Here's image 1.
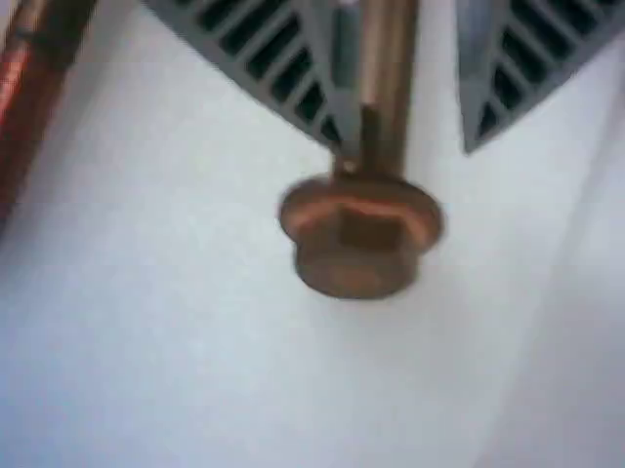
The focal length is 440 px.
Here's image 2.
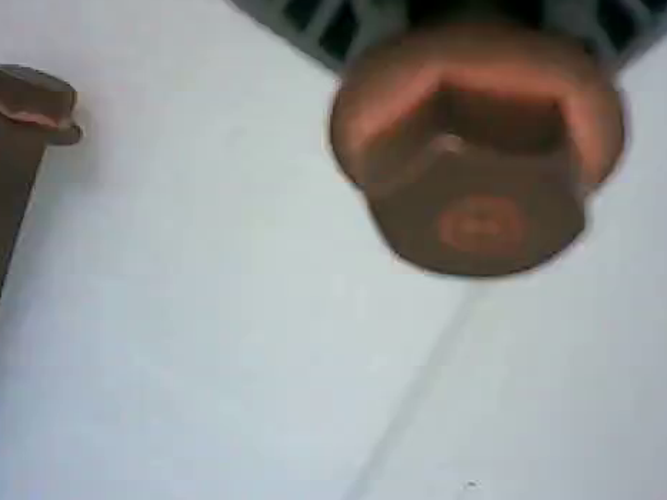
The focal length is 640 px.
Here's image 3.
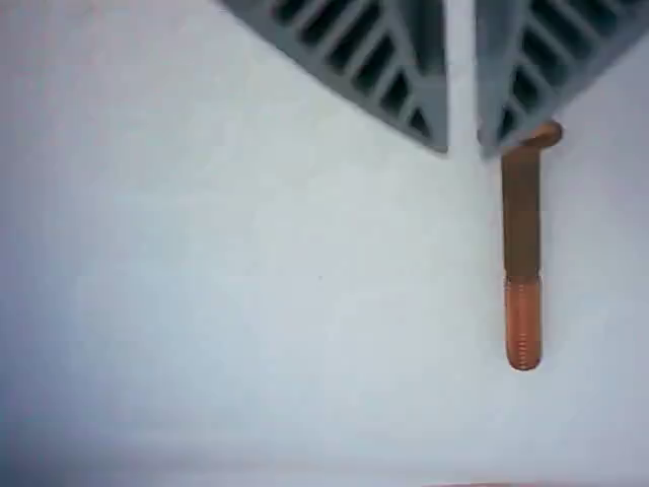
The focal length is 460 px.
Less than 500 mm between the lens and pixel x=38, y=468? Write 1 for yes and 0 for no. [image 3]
1
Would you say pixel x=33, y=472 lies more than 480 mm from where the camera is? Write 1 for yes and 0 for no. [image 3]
0
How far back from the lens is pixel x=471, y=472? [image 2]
Somewhere near 243 mm.
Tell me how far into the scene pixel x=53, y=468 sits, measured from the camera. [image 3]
That's 228 mm.
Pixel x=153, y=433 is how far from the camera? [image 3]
228 mm.
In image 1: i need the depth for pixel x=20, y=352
173 mm from the camera.
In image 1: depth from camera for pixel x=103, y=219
That's 149 mm.
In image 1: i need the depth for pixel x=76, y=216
It's 149 mm away.
